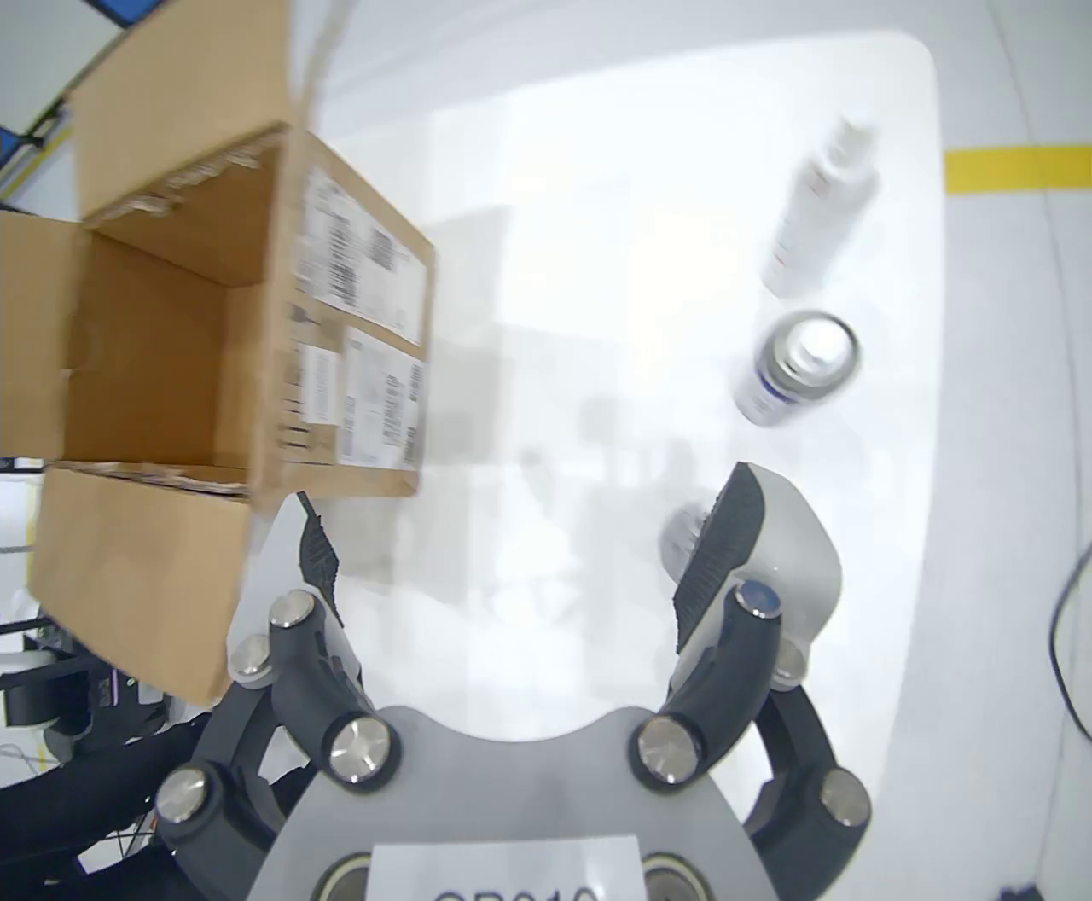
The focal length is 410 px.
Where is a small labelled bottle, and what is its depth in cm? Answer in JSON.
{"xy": [836, 183], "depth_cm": 16.7}
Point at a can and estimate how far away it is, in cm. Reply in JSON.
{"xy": [809, 355], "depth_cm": 17.9}
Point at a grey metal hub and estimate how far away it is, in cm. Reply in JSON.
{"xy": [362, 746], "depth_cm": 5.5}
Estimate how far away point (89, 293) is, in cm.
36.5
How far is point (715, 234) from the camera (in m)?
0.30
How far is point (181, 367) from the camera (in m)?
0.44
